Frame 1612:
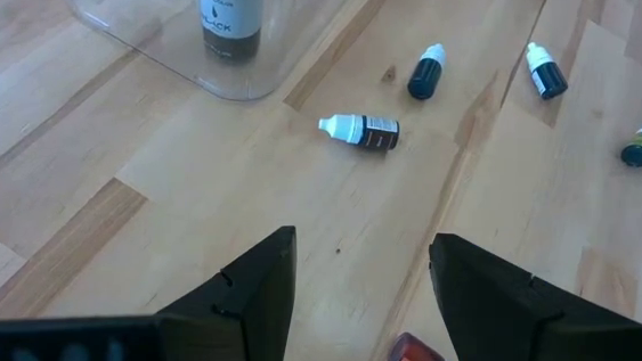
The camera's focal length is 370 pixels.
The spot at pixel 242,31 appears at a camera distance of 216 millimetres.
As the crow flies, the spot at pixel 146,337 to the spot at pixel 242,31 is 210 millimetres.
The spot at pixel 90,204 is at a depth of 192 millimetres.
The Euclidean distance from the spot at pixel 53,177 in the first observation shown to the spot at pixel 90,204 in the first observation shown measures 25 millimetres.
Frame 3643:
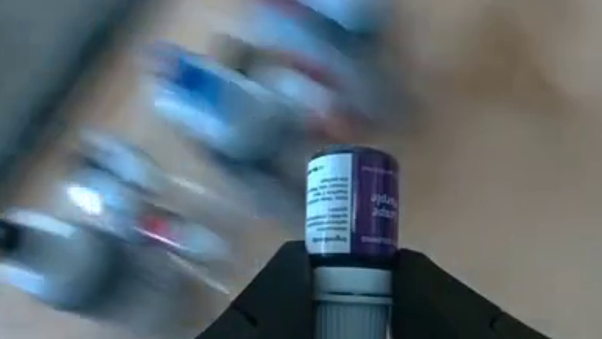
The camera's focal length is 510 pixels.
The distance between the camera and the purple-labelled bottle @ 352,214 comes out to 93 millimetres.
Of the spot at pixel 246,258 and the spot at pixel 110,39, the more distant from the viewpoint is the spot at pixel 110,39.
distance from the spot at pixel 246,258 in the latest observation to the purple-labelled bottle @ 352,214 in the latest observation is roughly 170 millimetres
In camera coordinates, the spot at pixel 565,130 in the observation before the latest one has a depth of 278 millimetres.
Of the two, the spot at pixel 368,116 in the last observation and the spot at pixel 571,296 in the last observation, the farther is the spot at pixel 368,116 in the last observation.
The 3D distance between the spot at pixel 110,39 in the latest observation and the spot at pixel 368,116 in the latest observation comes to 206 millimetres.
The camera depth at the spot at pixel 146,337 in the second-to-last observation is 35 millimetres.
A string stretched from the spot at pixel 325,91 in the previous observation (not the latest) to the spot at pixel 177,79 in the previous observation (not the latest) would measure 93 millimetres.
